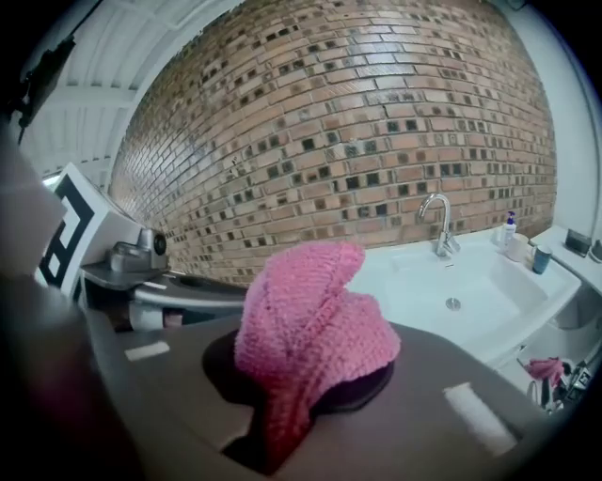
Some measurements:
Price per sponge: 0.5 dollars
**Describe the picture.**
A pink textured cloth sits on a dark gripper in front of a white sink with a chrome faucet and a brick wall.

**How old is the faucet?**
Can't tell from the photo.

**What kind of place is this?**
It looks like a washroom area with a sink against a wall.

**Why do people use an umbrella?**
People use an umbrella to stay dry in the rain or shaded from the sun.

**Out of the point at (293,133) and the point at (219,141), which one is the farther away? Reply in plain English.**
Of the two, the point at (293,133) and the point at (219,141), the farther is the point at (219,141).

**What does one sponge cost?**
0.5 dollars

